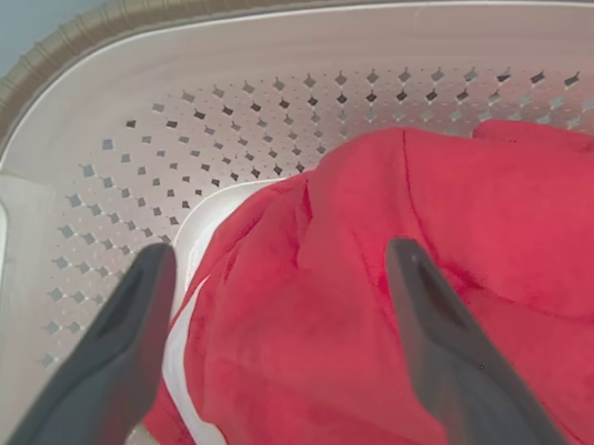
<question>Please report the distance between the lens and the point at (572,8). Measure in cm. A rough figure will do. Digits only.</question>
<answer>16</answer>
<question>Need depth of the point at (239,8) from the camera. Measure in cm. A rough figure will do. Digits only.</question>
<answer>16</answer>
<question>Work out how far the point at (91,32) is from the camera's viewpoint. Measure in cm. A rough figure will do. Digits only.</question>
<answer>16</answer>
